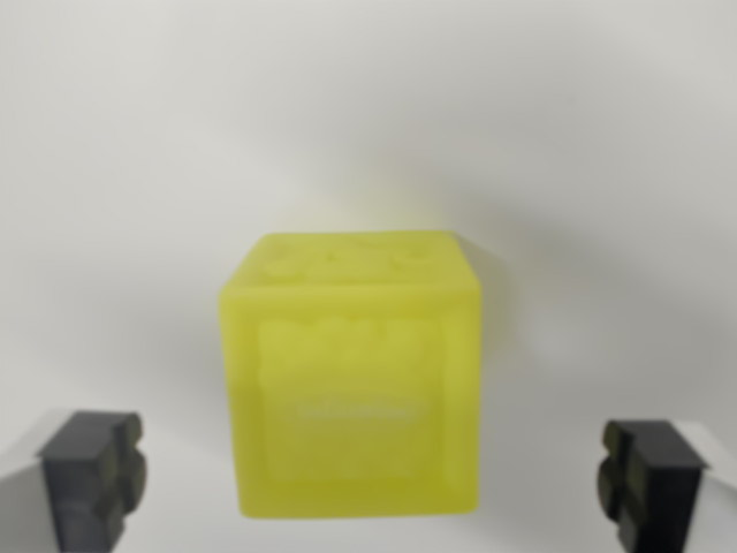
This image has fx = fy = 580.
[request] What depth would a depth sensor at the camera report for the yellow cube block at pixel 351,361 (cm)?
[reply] 12.4 centimetres from the camera.
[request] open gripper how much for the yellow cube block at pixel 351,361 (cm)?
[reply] Approximately 5.4 centimetres.
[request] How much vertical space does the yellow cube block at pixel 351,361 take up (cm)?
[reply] It's 5.3 centimetres tall.
